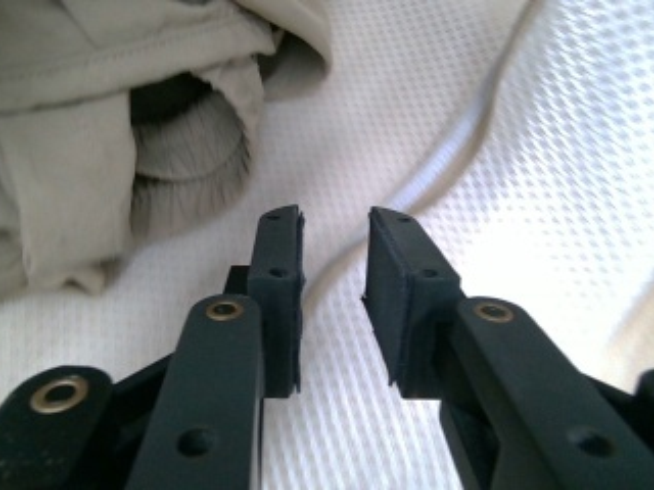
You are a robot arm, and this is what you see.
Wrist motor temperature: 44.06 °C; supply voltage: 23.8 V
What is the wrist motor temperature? The wrist motor temperature is 44.06 °C.
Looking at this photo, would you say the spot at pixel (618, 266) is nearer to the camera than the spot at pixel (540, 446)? No
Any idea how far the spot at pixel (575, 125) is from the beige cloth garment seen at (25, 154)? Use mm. Around 161 millimetres
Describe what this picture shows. A black two-fingered gripper is held over a white textured surface, with a bunched-up beige cloth at the upper left and a pale cord-like strip or ridge running across the surface.
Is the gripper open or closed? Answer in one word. Open
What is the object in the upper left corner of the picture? It is a crumpled piece of beige fabric that looks like a garment.
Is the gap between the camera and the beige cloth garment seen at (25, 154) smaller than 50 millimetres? No
